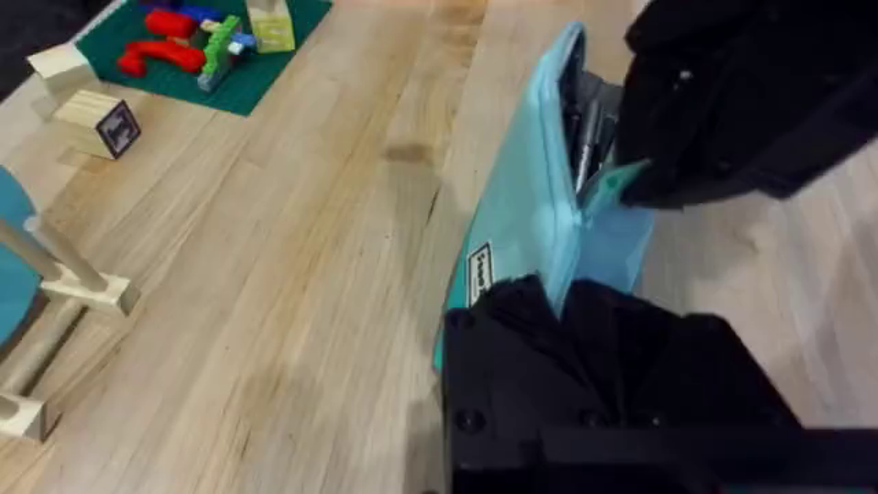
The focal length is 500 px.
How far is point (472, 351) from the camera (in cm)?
12.6
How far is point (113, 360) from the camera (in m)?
0.254
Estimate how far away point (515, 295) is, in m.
0.151
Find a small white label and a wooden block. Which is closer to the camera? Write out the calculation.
Small white label: pixel (480, 261), depth ≈ 25.1 cm
Wooden block: pixel (96, 121), depth ≈ 30.9 cm
Compare the depths: 25.1 < 30.9
Closer: small white label
